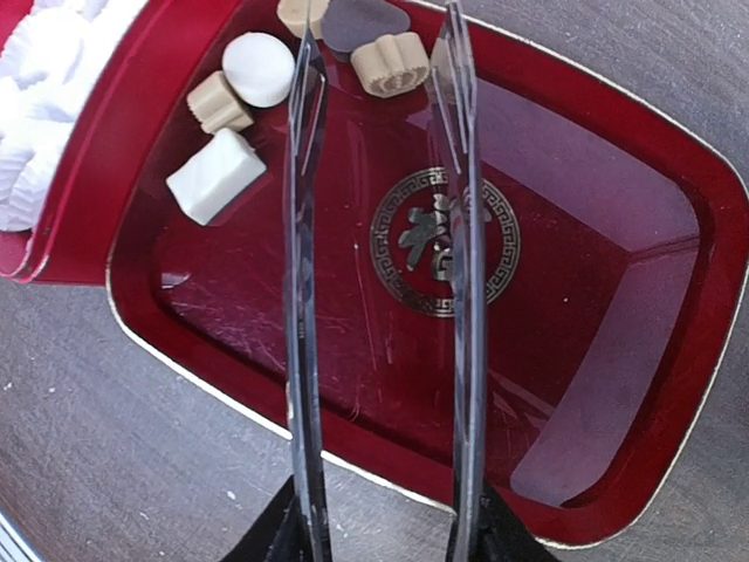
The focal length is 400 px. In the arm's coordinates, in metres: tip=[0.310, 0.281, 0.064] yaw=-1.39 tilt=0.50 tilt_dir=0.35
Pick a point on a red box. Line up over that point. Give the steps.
Red box: at (94, 152)
Spot straight below the gripper: (398, 434)
Error right in the picture ≈ -0.100 m
Error up in the picture ≈ 0.102 m
Picture right, in the arm's axes = (cos(yaw), sin(yaw)) = (cos(-1.39), sin(-1.39)) = (0.180, -0.984)
Picture up, in the arm's axes = (-sin(yaw), cos(yaw)) = (0.984, 0.180)
Move = error right × picture right + error up × picture up = -0.100 × (0.180, -0.984) + 0.102 × (0.984, 0.180) = (0.082, 0.117) m
New position = tip + move = (0.310, 0.281) + (0.082, 0.117) = (0.392, 0.398) m
Length of the move = √(0.082² + 0.117²) = 0.143 m
Already lined up (within 0.02 m)? 0.143 ≥ 0.02, so no
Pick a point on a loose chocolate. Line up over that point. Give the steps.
Loose chocolate: at (261, 68)
Spot straight below the gripper: (398, 434)
Error right in the picture ≈ -0.048 m
Error up in the picture ≈ 0.139 m
Picture right, in the arm's axes = (cos(yaw), sin(yaw)) = (cos(-1.39), sin(-1.39)) = (0.180, -0.984)
Picture up, in the arm's axes = (-sin(yaw), cos(yaw)) = (0.984, 0.180)
Move = error right × picture right + error up × picture up = -0.048 × (0.180, -0.984) + 0.139 × (0.984, 0.180) = (0.128, 0.072) m
New position = tip + move = (0.310, 0.281) + (0.128, 0.072) = (0.438, 0.353) m
Length of the move = √(0.128² + 0.072²) = 0.147 m
Already lined up (within 0.02 m)? 0.147 ≥ 0.02, so no
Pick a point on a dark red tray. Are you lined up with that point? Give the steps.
Dark red tray: at (584, 234)
Spot straight below the gripper: (398, 434)
Error right in the picture ≈ 0.073 m
Error up in the picture ≈ 0.073 m
Picture right, in the arm's axes = (cos(yaw), sin(yaw)) = (cos(-1.39), sin(-1.39)) = (0.180, -0.984)
Picture up, in the arm's axes = (-sin(yaw), cos(yaw)) = (0.984, 0.180)
Move = error right × picture right + error up × picture up = 0.073 × (0.180, -0.984) + 0.073 × (0.984, 0.180) = (0.085, -0.059) m
New position = tip + move = (0.310, 0.281) + (0.085, -0.059) = (0.395, 0.222) m
Length of the move = √(0.085² + (-0.059)²) = 0.103 m
Lined up (within 0.02 m)? 0.103 ≥ 0.02, so no
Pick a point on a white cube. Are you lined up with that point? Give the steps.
White cube: at (215, 176)
Spot straight below the gripper: (398, 434)
Error right in the picture ≈ -0.067 m
Error up in the picture ≈ 0.098 m
Picture right, in the arm's axes = (cos(yaw), sin(yaw)) = (cos(-1.39), sin(-1.39)) = (0.180, -0.984)
Picture up, in the arm's axes = (-sin(yaw), cos(yaw)) = (0.984, 0.180)
Move = error right × picture right + error up × picture up = -0.067 × (0.180, -0.984) + 0.098 × (0.984, 0.180) = (0.084, 0.084) m
New position = tip + move = (0.310, 0.281) + (0.084, 0.084) = (0.394, 0.365) m
Length of the move = √(0.084² + 0.084²) = 0.119 m
Lined up (within 0.02 m)? 0.119 ≥ 0.02, so no
